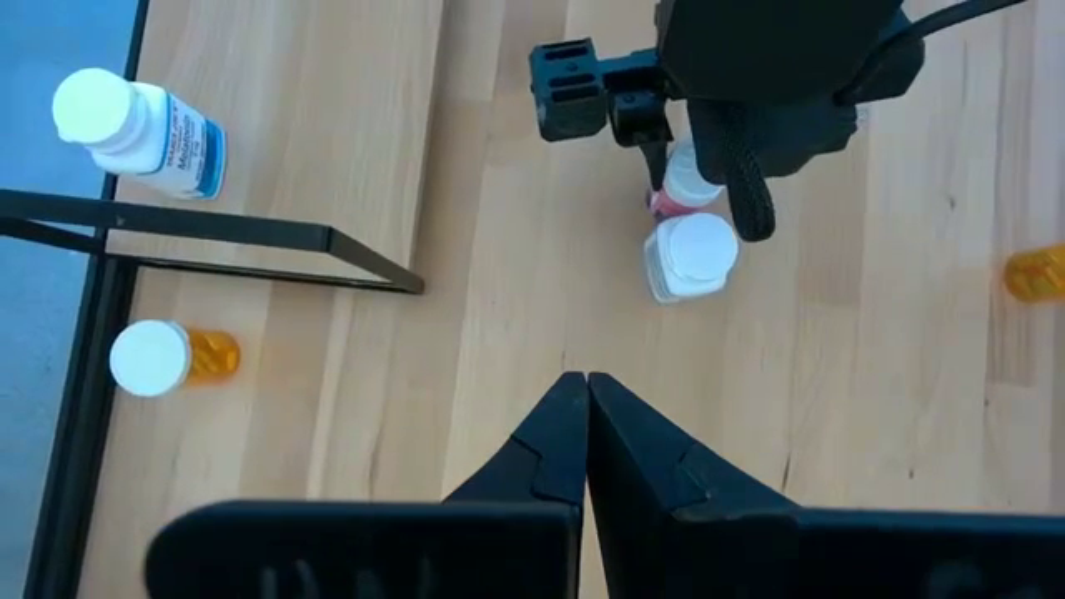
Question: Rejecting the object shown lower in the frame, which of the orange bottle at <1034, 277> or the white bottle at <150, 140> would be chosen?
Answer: the white bottle

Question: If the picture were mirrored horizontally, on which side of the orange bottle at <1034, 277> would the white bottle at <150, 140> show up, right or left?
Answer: right

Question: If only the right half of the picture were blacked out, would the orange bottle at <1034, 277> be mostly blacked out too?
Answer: yes

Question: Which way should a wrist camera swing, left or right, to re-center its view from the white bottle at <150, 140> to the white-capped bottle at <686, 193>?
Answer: right

